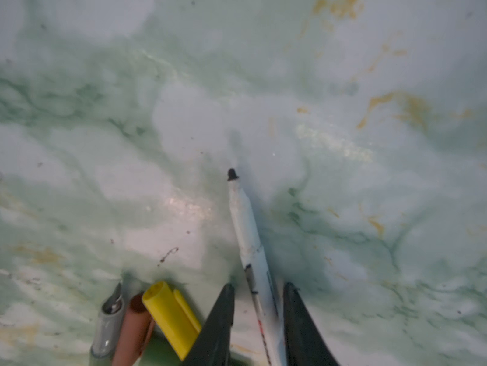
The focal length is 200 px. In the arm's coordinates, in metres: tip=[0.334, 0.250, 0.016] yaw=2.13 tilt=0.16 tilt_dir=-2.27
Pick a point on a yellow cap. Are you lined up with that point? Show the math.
Yellow cap: pixel (171, 311)
Where the gripper would land: (256, 290)
Error right in the image ≈ -0.039 m
Error up in the image ≈ -0.005 m
Image right, in the arm's axes = (cos(yaw), sin(yaw)) = (cos(2.13), sin(2.13)) = (-0.531, 0.848)
Image up, in the arm's axes = (-sin(yaw), cos(yaw)) = (-0.848, -0.531)
Move = error right × image right + error up × image up = -0.039 × (-0.531, 0.848) + (-0.005) × (-0.848, -0.531) = (0.025, -0.030) m
Target = tip + move = (0.334, 0.250) + (0.025, -0.030) = (0.359, 0.220) m
Distance to move = √(0.025² + (-0.030)²) = 0.039 m
Lined up (within 0.02 m)? 0.039 ≥ 0.02, so no
